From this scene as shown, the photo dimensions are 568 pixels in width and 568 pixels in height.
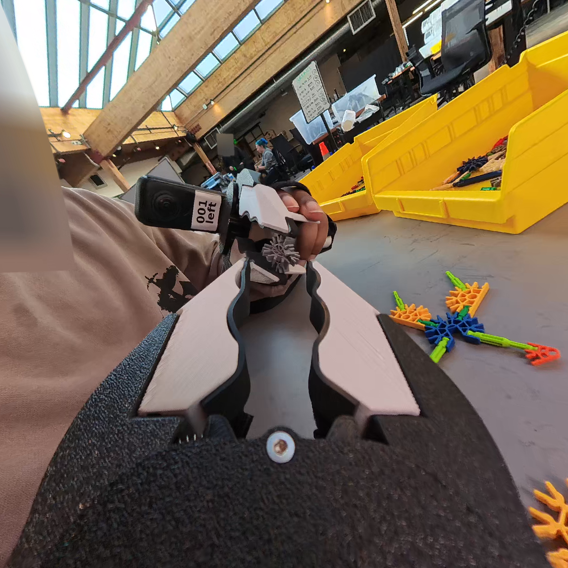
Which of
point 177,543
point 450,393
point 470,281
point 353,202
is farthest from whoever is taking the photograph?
point 353,202

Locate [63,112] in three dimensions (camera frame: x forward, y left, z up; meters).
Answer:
(4.755, 4.239, 3.297)

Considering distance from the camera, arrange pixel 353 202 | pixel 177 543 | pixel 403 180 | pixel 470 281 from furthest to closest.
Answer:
pixel 353 202 → pixel 403 180 → pixel 470 281 → pixel 177 543

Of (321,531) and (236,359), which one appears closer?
(321,531)

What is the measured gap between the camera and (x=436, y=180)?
405 mm

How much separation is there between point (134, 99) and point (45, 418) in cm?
615.8

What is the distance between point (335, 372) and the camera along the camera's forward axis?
2.84 inches

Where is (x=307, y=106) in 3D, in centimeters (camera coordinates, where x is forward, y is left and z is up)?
(203.7, -18.4, 143.6)

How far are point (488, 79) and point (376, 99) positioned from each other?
2.443 metres

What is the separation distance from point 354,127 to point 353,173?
2017mm

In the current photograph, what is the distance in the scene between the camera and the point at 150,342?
0.264ft

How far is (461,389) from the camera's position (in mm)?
163

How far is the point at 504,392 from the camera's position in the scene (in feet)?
0.493

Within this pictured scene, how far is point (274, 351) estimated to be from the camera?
0.986 ft

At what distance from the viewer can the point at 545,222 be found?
9.29 inches

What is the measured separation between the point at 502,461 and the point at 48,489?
9.4cm

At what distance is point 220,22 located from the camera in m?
3.999

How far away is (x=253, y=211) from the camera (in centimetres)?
17.6

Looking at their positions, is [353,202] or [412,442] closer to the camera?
[412,442]

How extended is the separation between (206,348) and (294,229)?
0.290 feet

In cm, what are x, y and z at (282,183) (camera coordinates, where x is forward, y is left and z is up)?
(21.4, 0.2, 8.6)

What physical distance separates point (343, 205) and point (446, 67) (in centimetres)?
383.5

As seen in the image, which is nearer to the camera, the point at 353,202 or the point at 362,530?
the point at 362,530
